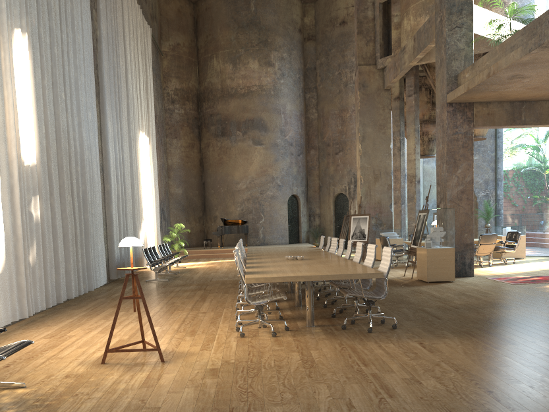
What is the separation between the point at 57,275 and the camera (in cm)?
1009

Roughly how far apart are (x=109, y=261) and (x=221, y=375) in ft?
33.0

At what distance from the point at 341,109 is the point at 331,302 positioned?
18743 millimetres

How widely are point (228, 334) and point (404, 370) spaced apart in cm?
266

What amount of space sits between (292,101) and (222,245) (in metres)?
7.40

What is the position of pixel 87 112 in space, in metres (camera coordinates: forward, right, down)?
(12.84, -4.03, -1.99)

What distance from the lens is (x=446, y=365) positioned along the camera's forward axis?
5.25m

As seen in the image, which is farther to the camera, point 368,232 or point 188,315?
point 368,232

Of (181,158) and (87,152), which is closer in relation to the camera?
(87,152)

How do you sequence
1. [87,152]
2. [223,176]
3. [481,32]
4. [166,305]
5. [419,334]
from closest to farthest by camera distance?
[419,334]
[166,305]
[87,152]
[481,32]
[223,176]

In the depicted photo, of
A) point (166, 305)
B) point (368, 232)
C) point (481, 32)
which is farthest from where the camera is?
point (368, 232)

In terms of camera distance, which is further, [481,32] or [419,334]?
[481,32]

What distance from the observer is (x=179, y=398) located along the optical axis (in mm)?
4508

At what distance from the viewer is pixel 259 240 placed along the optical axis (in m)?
26.2

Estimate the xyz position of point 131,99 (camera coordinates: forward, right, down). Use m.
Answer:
(17.88, -4.28, -3.16)

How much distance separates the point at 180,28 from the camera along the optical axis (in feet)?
88.9

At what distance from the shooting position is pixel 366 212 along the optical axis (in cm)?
1989

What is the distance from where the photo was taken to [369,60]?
66.1 feet

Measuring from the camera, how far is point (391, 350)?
5946mm

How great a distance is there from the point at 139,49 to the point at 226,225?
28.4 ft

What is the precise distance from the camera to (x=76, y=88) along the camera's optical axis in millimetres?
12139

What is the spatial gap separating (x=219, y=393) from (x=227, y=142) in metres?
22.4

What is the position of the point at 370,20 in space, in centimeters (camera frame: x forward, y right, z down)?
(2018, 319, -612)
